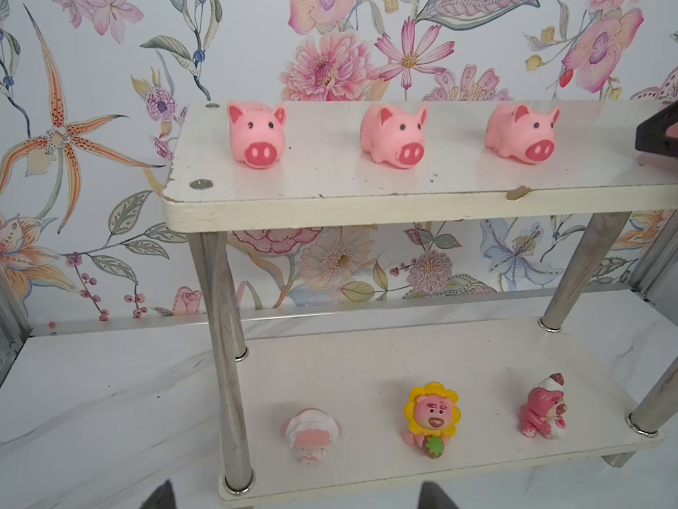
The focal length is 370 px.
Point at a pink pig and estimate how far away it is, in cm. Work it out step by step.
Position in the image: (257, 125)
Opposite edges: (230, 134), (284, 136)
Size in pixels = √((284 − 230)² + (136 − 134)²) = 54 px
True size ≈ 2.9 cm
Distance from the camera = focal length × true size ÷ size in pixels = 370 × 2.9 ÷ 54 = 19.9 cm
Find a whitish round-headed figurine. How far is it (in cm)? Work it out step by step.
Position in the image: (312, 428)
Opposite edges: (293, 451), (329, 415)
Size in pixels = √((329 − 293)² + (451 − 415)²) = 51 px
True size ≈ 4.8 cm
Distance from the camera = focal length × true size ÷ size in pixels = 370 × 4.8 ÷ 51 = 34.8 cm
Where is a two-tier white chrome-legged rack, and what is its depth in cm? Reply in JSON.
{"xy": [353, 373], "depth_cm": 47.0}
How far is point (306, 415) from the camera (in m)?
0.35
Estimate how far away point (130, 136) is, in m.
0.49
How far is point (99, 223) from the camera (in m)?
0.55
